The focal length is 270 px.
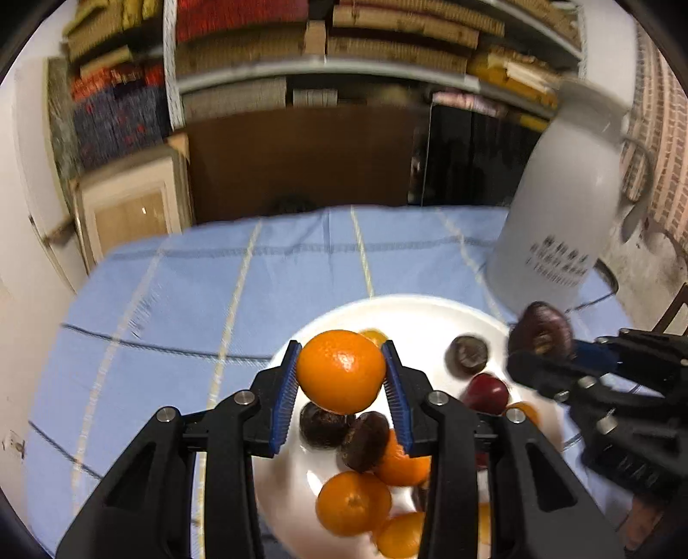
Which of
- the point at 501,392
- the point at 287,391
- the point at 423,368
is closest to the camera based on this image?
the point at 287,391

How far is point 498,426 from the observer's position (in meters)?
0.063

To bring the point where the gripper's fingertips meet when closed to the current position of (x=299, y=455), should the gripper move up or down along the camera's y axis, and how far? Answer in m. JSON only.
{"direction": "down", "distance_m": 0.094}

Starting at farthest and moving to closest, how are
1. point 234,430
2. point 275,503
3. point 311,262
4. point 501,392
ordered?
point 311,262, point 501,392, point 275,503, point 234,430

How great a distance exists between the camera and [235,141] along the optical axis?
0.777 m

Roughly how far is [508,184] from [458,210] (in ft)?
2.569

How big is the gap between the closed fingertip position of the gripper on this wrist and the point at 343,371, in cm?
3.7

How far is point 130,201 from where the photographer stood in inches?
29.63

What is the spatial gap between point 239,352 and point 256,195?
0.810 metres

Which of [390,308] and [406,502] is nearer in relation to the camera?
[406,502]

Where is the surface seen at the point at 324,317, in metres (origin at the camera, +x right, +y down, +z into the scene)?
(-0.014, 0.030, 0.234)

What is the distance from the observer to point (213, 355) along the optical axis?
0.773ft

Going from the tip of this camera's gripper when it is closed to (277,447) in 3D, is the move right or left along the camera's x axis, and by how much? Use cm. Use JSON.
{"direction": "left", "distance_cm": 1.8}

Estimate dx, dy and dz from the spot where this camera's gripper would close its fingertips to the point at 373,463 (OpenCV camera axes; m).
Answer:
(0.020, 0.074, 0.001)

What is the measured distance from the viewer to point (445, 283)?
1.044ft

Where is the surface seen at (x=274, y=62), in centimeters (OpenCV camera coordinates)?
(-22.1, -74.1, 63.7)

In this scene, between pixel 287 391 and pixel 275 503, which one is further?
pixel 275 503

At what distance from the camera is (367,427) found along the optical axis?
14.1cm

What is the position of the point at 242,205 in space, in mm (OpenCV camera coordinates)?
(-371, -294, 928)

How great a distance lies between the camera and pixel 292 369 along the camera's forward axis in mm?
100

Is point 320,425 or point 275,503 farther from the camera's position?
point 320,425

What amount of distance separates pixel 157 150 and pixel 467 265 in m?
1.020

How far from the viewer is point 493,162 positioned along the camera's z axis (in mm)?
868

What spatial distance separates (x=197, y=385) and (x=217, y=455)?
197 mm

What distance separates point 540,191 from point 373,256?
0.230 meters

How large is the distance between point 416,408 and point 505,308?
0.933 ft

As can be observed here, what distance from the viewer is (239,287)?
306 mm
